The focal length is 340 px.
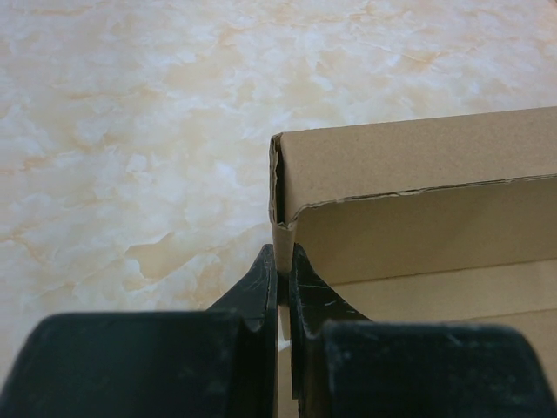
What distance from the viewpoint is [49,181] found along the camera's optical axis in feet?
0.774

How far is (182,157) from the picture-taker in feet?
0.843

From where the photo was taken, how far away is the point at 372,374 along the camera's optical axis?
0.030 meters

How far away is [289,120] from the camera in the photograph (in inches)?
11.28

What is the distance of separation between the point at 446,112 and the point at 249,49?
196mm

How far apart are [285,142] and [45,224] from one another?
0.200 metres

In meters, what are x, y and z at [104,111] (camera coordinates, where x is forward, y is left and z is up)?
(0.275, 0.145, 0.080)

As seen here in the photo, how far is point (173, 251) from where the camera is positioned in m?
0.217

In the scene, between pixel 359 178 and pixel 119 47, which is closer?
pixel 359 178

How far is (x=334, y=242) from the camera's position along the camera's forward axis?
0.533 ft

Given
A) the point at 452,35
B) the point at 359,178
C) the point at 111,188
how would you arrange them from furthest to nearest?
the point at 452,35
the point at 111,188
the point at 359,178

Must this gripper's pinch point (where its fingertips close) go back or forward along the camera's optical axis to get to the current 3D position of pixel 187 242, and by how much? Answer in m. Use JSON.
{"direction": "forward", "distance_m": 0.071}

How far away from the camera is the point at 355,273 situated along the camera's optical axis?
7.78 inches

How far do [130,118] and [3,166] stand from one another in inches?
3.68

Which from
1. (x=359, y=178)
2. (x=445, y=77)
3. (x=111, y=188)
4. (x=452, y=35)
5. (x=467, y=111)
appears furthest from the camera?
(x=452, y=35)

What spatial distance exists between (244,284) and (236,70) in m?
0.266

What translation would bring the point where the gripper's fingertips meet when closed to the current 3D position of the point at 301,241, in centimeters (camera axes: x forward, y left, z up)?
(0.7, -0.8, 0.4)

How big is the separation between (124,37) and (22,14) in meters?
0.107

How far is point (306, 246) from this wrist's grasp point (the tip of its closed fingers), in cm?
1.5

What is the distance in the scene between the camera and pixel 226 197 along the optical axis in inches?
9.51

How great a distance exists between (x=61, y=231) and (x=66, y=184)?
3.8 centimetres

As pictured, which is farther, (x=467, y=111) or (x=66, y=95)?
(x=467, y=111)

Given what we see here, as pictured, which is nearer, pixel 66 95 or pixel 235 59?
pixel 66 95

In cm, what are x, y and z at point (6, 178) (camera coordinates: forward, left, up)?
(23.5, 19.3, 2.2)

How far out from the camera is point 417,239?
0.561 ft

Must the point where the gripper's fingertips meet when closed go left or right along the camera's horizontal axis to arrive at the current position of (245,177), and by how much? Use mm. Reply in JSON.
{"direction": "left", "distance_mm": 28}

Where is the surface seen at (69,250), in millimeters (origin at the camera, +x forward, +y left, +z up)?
(211, 134, -26)
